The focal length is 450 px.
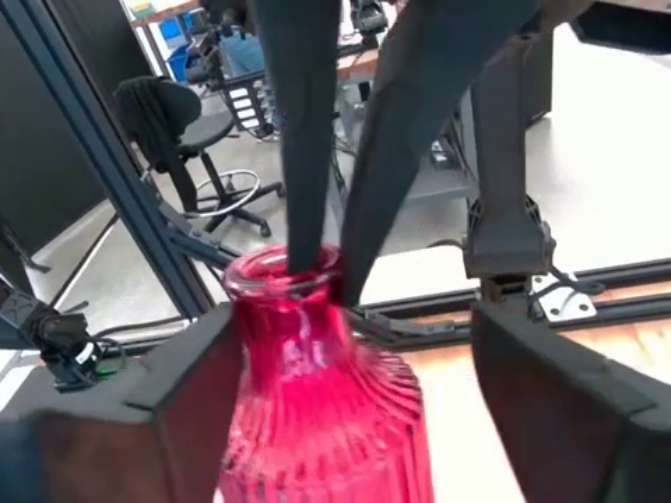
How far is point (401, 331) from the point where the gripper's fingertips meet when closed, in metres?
0.46

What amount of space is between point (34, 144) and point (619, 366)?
10.704 feet

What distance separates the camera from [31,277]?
263.7cm

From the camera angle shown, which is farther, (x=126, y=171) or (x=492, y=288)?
(x=492, y=288)

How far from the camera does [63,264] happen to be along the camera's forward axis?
2.66 metres

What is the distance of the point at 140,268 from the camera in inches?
94.61

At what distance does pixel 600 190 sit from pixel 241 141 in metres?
2.40

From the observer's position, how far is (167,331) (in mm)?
679

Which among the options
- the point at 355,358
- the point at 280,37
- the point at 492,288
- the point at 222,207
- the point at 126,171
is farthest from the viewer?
the point at 222,207

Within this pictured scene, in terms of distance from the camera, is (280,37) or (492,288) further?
(492,288)

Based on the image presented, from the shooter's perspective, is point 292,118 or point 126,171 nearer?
point 292,118

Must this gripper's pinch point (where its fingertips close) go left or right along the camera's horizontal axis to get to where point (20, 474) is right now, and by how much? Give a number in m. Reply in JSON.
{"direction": "left", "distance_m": 0.029}

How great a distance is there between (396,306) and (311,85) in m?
0.53

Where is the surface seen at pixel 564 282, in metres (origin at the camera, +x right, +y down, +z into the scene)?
(0.263, 0.036, 0.539)

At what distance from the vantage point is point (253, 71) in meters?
1.79

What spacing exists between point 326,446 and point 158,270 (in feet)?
1.47

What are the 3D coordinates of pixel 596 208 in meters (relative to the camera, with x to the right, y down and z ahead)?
(1.064, -0.175, 1.916)

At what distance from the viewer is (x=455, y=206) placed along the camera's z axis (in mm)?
2106

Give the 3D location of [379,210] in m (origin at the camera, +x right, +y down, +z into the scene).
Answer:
(0.009, -0.009, 0.096)

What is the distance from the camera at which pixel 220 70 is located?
1.79 metres

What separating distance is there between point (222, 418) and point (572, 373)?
66 mm

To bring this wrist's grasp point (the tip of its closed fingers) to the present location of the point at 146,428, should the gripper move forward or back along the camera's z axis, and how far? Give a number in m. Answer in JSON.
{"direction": "back", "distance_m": 0.052}

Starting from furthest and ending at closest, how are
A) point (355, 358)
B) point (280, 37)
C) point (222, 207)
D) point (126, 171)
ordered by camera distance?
point (222, 207)
point (126, 171)
point (355, 358)
point (280, 37)

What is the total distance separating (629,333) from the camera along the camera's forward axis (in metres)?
0.51

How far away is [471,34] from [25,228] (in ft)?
10.69

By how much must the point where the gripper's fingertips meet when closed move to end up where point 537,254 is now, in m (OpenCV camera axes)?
(0.191, -0.015, 0.342)

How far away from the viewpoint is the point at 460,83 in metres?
0.09
